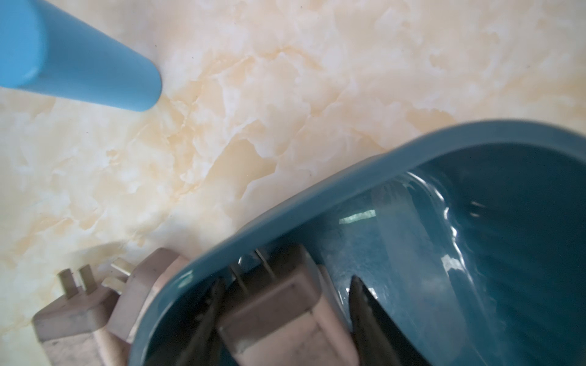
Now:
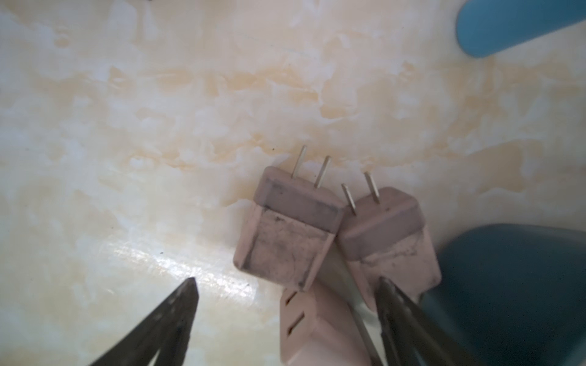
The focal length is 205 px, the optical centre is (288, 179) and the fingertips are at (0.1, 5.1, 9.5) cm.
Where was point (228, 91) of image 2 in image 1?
[19, 257]
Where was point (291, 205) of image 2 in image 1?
[54, 330]
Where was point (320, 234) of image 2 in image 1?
[87, 336]
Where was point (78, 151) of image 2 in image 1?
out of view
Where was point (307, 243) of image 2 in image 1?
[85, 346]
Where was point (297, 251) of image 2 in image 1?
[84, 355]
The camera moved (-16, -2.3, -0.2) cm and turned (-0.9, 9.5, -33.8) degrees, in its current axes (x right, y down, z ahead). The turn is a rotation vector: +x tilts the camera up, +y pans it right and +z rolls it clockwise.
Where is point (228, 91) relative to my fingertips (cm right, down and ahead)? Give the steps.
Same point in image 1: (19, 257)
Lens distortion: small
Corrected for the turn = (19, 257) rotated by (0.9, -9.5, 33.8) degrees = (-97, 53)
Parallax in x = -97 - 228 = -325 px
Pixels from centre = -97 - 288 = -385 px
Depth = (focal length * move right - pixels from centre * move ahead) / parallax = (205 * (-16) - (-385) * (-0.2)) / (-325) = (-3280 - 77) / (-325) = -3357 / (-325) = 10.3 cm
Right of the camera ~ -3.0 cm
Down from the camera ~ -4.1 cm
Offset = (right, down, depth) - fingertips = (-3.0, -4.1, 10.3) - (0.1, 5.1, 9.5) = (-3.1, -9.2, 0.8) cm
Would closing now pinch that exact spot? no
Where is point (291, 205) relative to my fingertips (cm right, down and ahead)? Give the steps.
Same point in image 1: (54, 330)
Lens distortion: small
Corrected for the turn = (54, 330) rotated by (0.9, -9.5, 33.8) degrees = (-105, 158)
Parallax in x = -105 - 291 = -396 px
Pixels from centre = -105 - 288 = -393 px
Depth = (focal length * move right - pixels from centre * move ahead) / parallax = (205 * (-16) - (-393) * (-0.2)) / (-396) = (-3280 - 78.6) / (-396) = -3358.6 / (-396) = 8.5 cm
Right of the camera = (x - centre x) * depth / focal length = (291 - 288) * 8.5 / 205 = 0.1 cm
Down from the camera = (y - centre y) * depth / focal length = (205 - 179) * 8.5 / 205 = 1.1 cm
Offset = (right, down, depth) - fingertips = (0.1, 1.1, 8.5) - (0.1, 5.1, 9.5) = (0.0, -4.0, -1.0) cm
Would closing now pinch that exact spot? no
